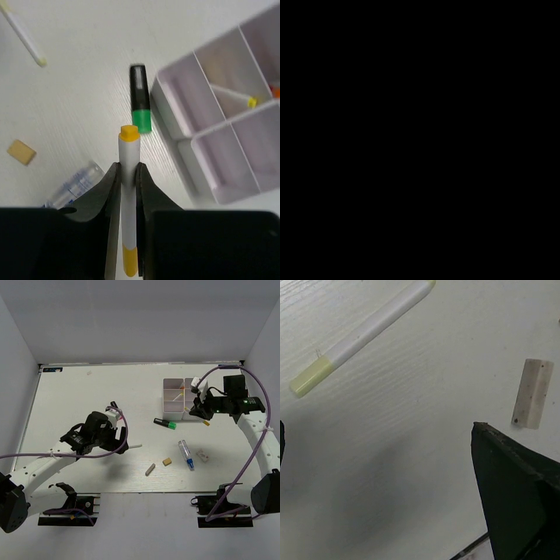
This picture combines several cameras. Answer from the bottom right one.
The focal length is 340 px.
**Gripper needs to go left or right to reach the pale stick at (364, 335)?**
left

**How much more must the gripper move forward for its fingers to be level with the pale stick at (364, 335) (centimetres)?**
9.5 centimetres

